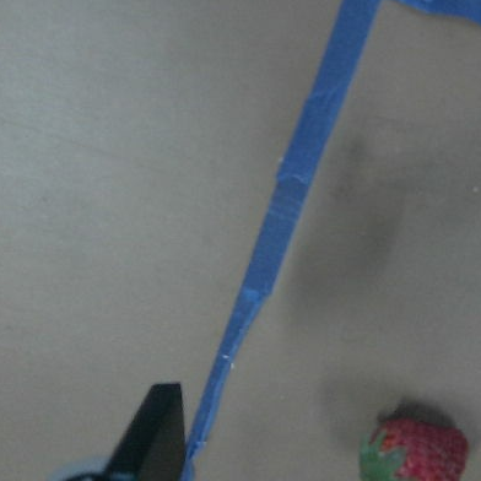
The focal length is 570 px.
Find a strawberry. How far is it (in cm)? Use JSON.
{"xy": [407, 449], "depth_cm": 17.7}
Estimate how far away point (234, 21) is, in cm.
15.9
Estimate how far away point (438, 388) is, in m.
0.19
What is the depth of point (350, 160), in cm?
17.0
